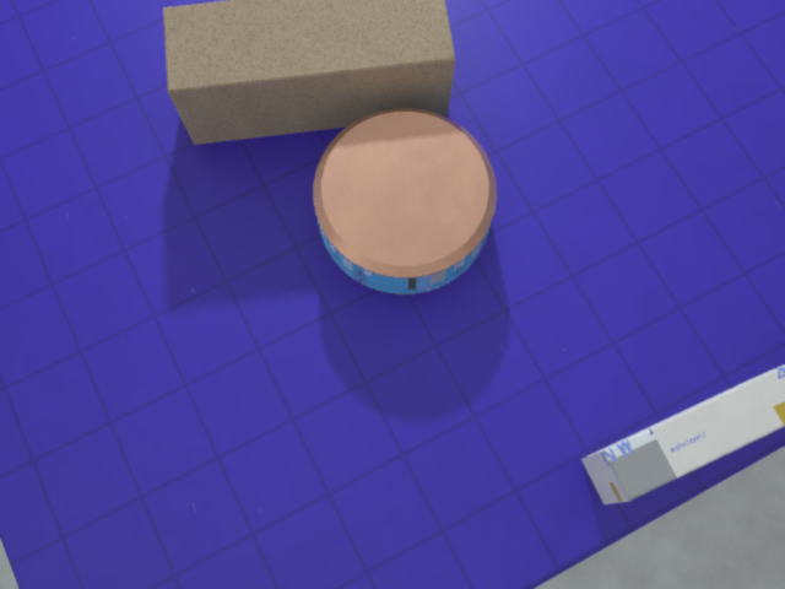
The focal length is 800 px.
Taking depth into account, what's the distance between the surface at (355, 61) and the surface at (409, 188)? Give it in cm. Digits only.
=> 6.3
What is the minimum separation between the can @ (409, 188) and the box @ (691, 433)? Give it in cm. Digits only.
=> 10.2
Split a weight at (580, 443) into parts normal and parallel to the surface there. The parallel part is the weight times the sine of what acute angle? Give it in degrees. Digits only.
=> 0
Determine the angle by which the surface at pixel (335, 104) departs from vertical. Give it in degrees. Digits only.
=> 0
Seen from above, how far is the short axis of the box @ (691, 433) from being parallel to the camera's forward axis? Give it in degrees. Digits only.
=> 24
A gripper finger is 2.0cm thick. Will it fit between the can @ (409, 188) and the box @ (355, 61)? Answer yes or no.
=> no
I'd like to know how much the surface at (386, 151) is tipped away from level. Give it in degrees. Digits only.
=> 0
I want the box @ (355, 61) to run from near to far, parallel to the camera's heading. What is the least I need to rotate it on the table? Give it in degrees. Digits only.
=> 82
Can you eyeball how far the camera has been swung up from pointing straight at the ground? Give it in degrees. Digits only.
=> 16
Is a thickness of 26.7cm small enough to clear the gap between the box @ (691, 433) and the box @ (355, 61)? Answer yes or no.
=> no
